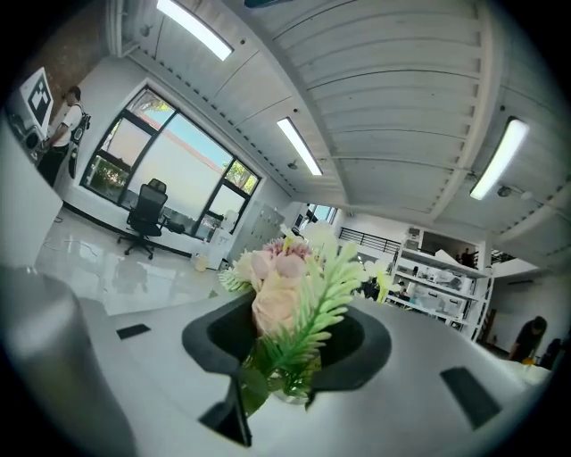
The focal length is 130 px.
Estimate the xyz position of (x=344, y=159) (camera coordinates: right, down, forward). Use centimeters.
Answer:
(103.4, -118.8, 213.7)

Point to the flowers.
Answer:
(286, 286)

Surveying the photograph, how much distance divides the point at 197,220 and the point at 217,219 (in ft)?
1.593

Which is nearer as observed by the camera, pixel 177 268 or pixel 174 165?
pixel 177 268

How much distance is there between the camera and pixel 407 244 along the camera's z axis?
6.649ft

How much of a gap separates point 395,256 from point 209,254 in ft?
12.506

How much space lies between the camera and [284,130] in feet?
5.438

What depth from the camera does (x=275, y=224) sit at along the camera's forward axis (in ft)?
11.954

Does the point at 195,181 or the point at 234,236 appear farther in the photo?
the point at 234,236

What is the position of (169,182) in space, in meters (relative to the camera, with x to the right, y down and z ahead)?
(-2.444, -0.916, 2.226)

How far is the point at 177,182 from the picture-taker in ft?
7.686

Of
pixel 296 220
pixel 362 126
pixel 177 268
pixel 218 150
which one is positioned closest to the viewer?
pixel 362 126

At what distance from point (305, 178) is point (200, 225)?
2.896m

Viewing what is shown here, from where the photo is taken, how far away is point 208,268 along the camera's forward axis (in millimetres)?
2558

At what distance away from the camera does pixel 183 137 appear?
2124 mm

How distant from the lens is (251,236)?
3.188 meters

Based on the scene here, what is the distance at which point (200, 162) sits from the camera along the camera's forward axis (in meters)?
2.549

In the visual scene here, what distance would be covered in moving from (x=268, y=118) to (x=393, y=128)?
1.886 meters
